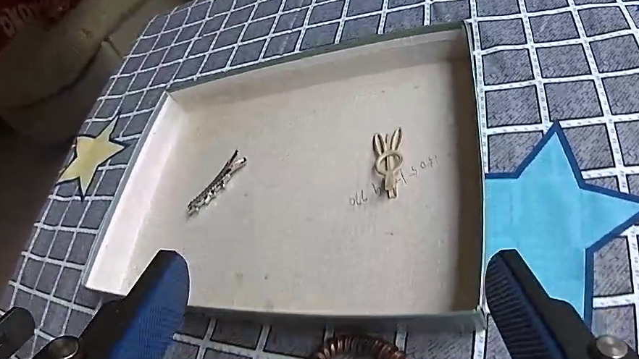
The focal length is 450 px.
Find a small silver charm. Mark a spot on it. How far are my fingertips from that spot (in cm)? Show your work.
Where the fingertips would meet: at (338, 262), depth ≈ 12.9 cm
Small silver charm: at (236, 163), depth ≈ 35.2 cm
Ahead = object depth - fingertip depth = 35.2 - 12.9 = 22.3 cm
Right of the fingertips ≈ -8.0 cm
Down from the fingertips ≈ -1.8 cm
Total distance = √(ahead² + right² + down²) = √(22.3² + (-8.0)² + (-1.8)²) = 23.8 cm
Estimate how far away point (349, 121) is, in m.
0.335
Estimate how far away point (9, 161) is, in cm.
192.3
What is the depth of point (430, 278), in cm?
23.6
